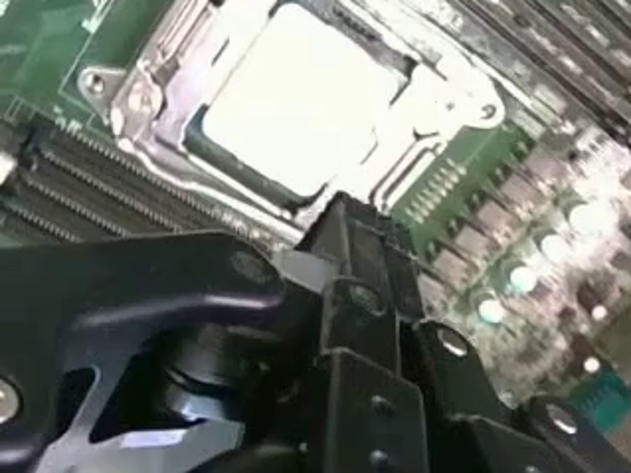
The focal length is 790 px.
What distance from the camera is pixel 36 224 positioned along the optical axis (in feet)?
0.76

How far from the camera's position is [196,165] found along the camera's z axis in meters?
0.23

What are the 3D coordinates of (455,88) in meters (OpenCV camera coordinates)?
(0.039, -0.041, 0.223)

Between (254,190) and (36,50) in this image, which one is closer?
(36,50)

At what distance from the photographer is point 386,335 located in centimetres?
12.0

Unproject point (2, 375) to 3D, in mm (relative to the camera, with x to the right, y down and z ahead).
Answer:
(-30, 13, 75)

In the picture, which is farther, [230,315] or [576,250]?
[576,250]

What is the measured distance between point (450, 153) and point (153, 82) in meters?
0.09

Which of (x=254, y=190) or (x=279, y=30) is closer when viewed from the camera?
(x=279, y=30)

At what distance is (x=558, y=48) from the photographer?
0.729ft

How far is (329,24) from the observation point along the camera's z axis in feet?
0.69

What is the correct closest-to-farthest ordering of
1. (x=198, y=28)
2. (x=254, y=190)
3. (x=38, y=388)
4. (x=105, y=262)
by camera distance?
(x=38, y=388) < (x=105, y=262) < (x=198, y=28) < (x=254, y=190)

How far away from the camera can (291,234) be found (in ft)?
0.80

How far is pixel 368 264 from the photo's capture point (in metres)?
0.14

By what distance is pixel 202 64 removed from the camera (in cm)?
20.9

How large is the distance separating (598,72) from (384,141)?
0.06 metres

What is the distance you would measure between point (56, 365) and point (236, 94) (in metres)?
0.14

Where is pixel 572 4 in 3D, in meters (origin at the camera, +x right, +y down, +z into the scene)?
(0.069, -0.062, 0.216)

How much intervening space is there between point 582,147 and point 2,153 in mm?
166

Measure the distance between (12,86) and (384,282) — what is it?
0.13m

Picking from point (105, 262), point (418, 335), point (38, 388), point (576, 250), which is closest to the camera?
point (38, 388)

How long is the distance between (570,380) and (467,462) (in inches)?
7.92

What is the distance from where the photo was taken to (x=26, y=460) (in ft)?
0.23
